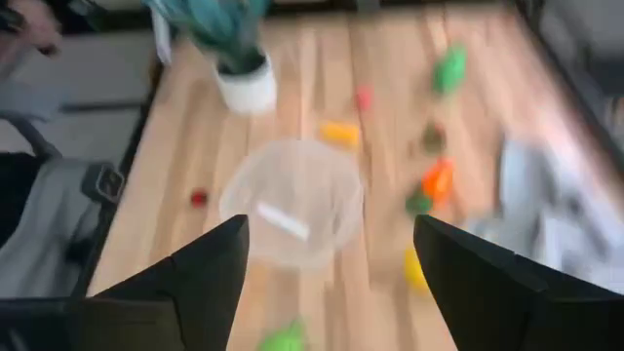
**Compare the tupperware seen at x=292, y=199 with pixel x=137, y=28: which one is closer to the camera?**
The tupperware seen at x=292, y=199

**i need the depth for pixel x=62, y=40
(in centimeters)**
70.6 centimeters

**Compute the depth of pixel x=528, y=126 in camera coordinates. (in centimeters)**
49.8 centimeters

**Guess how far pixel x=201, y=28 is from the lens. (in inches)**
16.7 inches

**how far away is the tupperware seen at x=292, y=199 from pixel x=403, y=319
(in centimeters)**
20.9 centimeters

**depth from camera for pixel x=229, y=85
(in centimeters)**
50.7 centimeters

